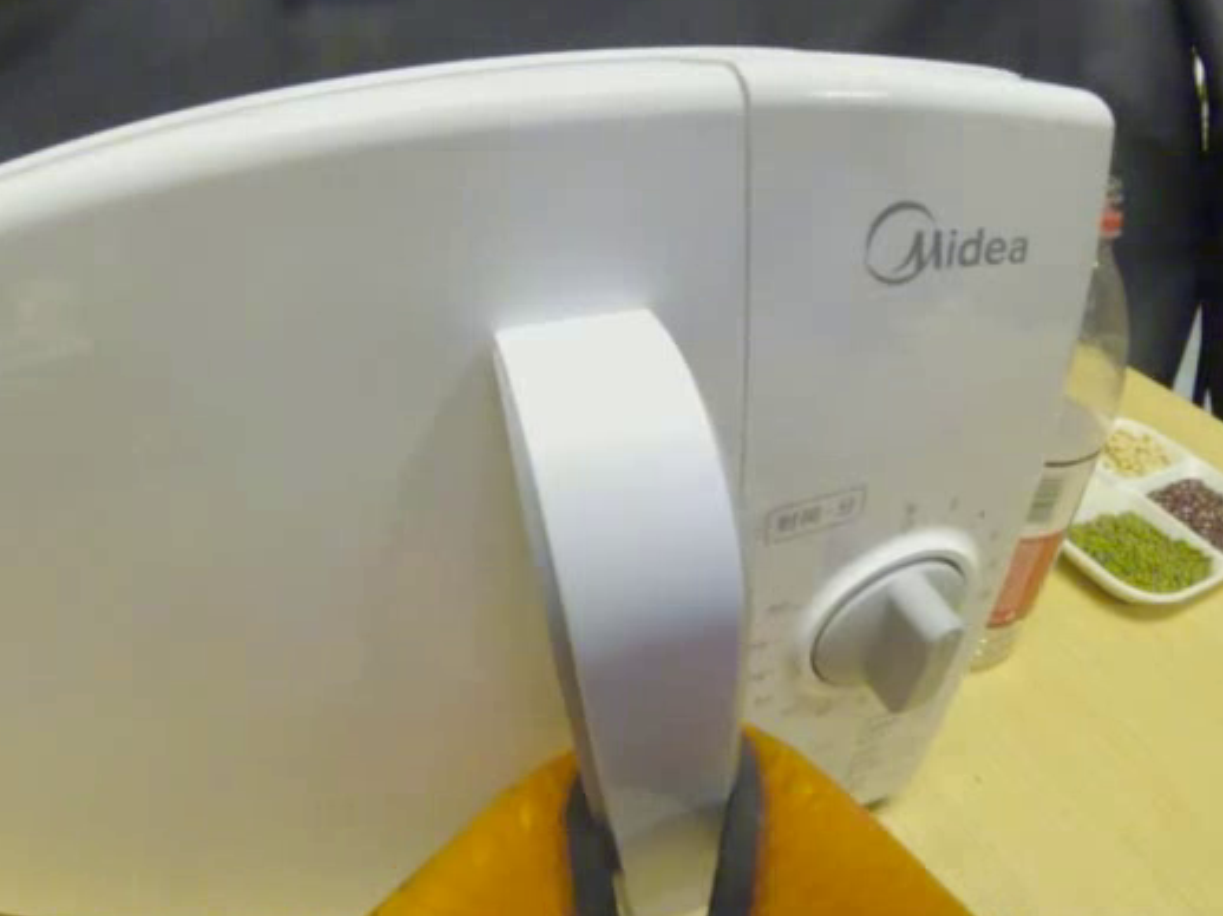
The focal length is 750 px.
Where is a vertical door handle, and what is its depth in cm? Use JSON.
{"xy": [615, 530], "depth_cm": 8.4}
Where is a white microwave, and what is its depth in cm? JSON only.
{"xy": [213, 530], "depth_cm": 9.5}
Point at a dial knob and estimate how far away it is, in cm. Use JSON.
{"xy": [893, 631], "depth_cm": 14.8}
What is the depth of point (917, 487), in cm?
13.8
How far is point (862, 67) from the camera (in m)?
0.10
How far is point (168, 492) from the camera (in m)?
0.09
